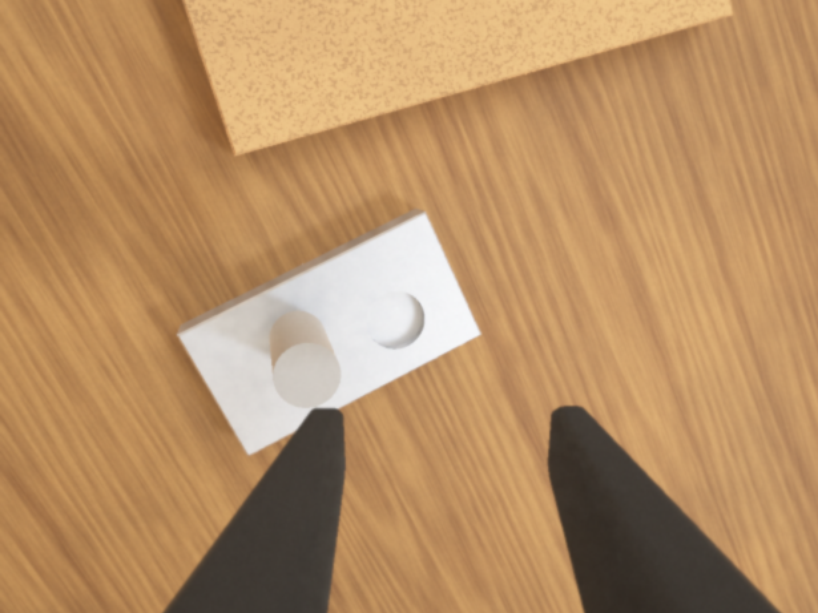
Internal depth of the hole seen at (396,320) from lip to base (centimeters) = 0.3
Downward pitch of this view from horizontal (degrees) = 74
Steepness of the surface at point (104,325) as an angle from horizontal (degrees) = 0
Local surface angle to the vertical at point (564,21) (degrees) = 90
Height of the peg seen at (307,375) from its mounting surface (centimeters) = 2.9
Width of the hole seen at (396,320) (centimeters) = 1.4
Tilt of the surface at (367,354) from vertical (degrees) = 90
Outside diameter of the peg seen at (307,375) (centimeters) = 1.2
